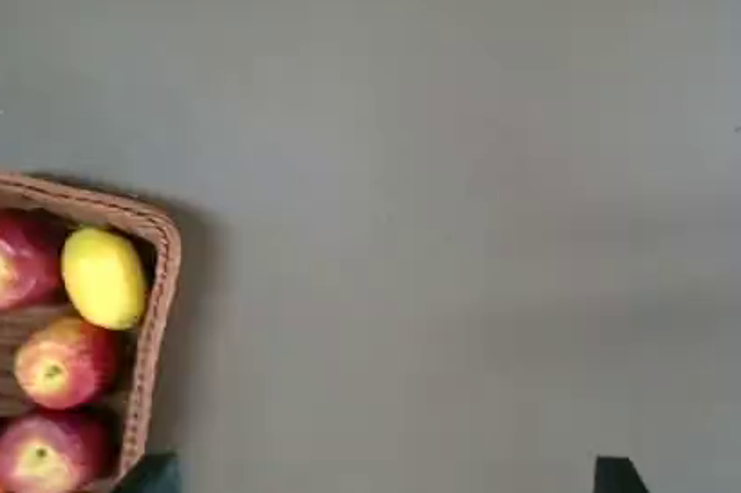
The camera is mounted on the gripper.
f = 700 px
**For alignment with the fruit basket at <156, 320>, is a left correction of the hand required? True or false?**
true

**Along the line the hand is pointing, how far ahead of the fingertips does the fruit basket at <156, 320> lie?**
Roughly 15 inches ahead of the tips.

